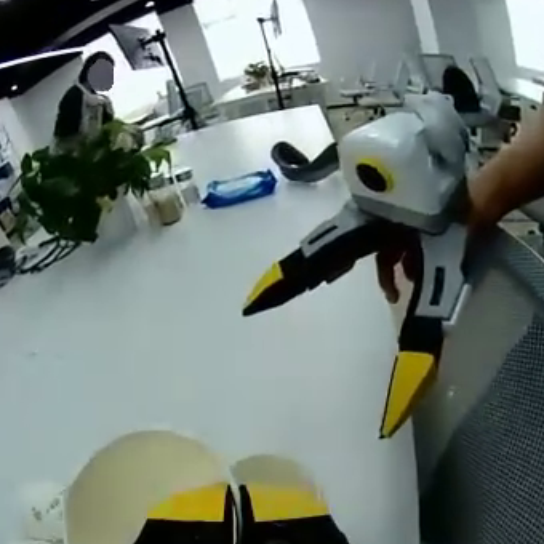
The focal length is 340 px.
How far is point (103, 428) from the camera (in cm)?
38.8
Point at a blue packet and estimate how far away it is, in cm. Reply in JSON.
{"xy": [258, 184], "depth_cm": 72.7}
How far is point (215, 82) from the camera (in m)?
4.348
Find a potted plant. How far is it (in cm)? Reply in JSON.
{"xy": [72, 184], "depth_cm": 59.6}
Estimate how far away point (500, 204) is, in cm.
20.0
